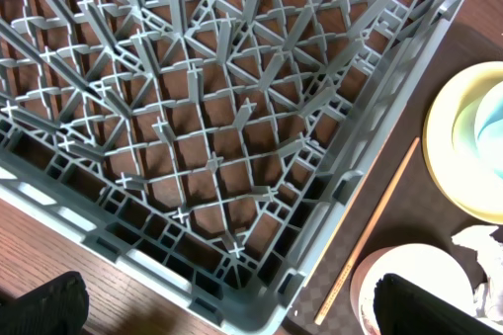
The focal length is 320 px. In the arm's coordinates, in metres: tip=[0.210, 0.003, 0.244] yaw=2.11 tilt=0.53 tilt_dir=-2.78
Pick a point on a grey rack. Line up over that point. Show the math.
Grey rack: at (54, 139)
Going straight down, the gripper lands at: (202, 225)
Offset right in the picture ≈ -0.153 m
Offset up in the picture ≈ 0.087 m
Picture right, in the arm's axes = (cos(yaw), sin(yaw)) = (cos(2.11), sin(2.11)) = (-0.513, 0.858)
Picture up, in the arm's axes = (-sin(yaw), cos(yaw)) = (-0.858, -0.513)
Move = offset right × picture right + offset up × picture up = -0.153 × (-0.513, 0.858) + 0.087 × (-0.858, -0.513) = (0.004, -0.176) m
Target = tip + move = (0.210, 0.003) + (0.004, -0.176) = (0.214, -0.173) m
Distance to move = √(0.004² + (-0.176)²) = 0.176 m
Lined up before the move (within 0.02 m)? 0.176 ≥ 0.02, so no
